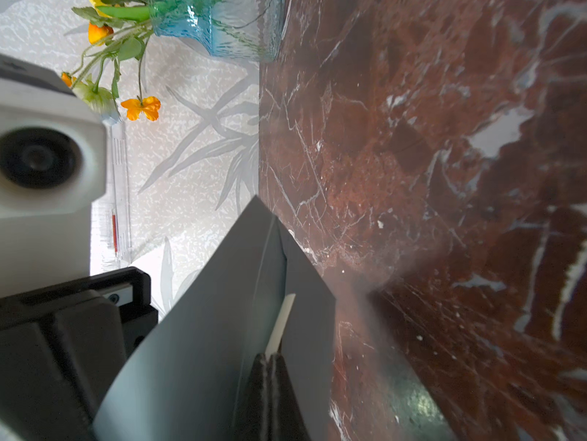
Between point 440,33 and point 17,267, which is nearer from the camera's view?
point 17,267

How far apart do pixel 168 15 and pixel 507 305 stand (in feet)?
1.613

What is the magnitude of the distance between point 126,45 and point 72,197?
1.402 feet

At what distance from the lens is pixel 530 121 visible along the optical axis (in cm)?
9.7

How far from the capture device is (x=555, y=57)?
0.296 ft

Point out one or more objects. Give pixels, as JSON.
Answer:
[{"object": "letter paper", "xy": [281, 320]}]

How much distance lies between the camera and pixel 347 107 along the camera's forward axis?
0.211 m

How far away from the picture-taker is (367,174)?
187 mm

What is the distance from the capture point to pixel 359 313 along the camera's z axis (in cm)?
20.0

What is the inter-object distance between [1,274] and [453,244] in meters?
0.187

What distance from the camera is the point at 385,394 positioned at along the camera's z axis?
0.173 metres

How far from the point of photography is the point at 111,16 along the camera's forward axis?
1.179 ft

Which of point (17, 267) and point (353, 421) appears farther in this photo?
point (353, 421)

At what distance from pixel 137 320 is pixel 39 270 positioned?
0.166ft

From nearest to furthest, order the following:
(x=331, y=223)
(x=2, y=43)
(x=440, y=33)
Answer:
1. (x=440, y=33)
2. (x=331, y=223)
3. (x=2, y=43)

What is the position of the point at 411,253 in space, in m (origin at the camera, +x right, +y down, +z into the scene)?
(0.066, 0.017, 0.149)

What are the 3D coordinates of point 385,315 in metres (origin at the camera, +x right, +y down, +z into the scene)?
(0.059, 0.059, 0.172)

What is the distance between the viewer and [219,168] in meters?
0.641
